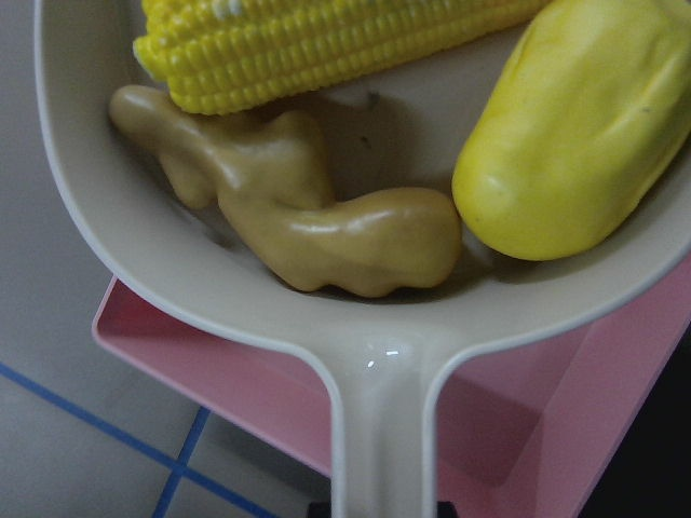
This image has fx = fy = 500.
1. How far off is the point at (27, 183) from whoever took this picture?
45.9 cm
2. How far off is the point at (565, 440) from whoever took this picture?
34.4 cm
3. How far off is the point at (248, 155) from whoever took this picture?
16.8 cm
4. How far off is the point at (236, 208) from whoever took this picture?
17.4 cm
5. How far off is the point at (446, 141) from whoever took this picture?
18.9 cm
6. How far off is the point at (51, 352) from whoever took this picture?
45.7 cm
